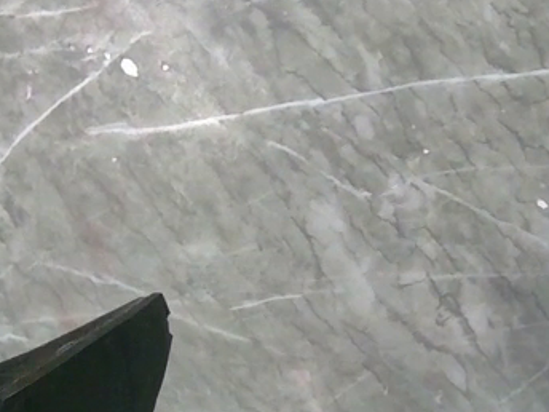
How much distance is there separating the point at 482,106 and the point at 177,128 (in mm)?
122

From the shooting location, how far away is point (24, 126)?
1.023 ft

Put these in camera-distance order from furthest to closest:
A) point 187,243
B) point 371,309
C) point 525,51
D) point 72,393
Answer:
1. point 187,243
2. point 371,309
3. point 525,51
4. point 72,393

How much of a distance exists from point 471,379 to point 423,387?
0.020 metres

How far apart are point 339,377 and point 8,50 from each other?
0.192 m

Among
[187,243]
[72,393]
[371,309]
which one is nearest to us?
[72,393]

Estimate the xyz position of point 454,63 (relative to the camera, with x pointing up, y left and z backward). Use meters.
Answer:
(0.053, -0.067, -0.253)

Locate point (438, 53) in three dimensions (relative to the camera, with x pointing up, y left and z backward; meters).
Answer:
(0.057, -0.061, -0.255)

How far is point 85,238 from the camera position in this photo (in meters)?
0.311

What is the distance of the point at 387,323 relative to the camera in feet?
0.902

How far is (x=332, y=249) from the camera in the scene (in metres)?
0.278

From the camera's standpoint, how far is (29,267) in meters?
0.321

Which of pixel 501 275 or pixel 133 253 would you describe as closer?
pixel 501 275

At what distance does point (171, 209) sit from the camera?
29.6cm

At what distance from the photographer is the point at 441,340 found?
26.9 centimetres

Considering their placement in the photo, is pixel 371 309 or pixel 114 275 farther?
pixel 114 275

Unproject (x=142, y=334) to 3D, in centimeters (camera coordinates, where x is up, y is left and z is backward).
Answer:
(-2.5, 2.5, -14.2)

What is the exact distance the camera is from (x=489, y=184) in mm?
255

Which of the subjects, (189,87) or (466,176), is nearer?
(466,176)

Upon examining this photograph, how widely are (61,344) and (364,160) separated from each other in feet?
0.552

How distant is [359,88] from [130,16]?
97 millimetres

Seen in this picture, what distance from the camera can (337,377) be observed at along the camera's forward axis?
11.20 inches

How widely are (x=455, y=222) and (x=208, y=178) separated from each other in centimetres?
10.1
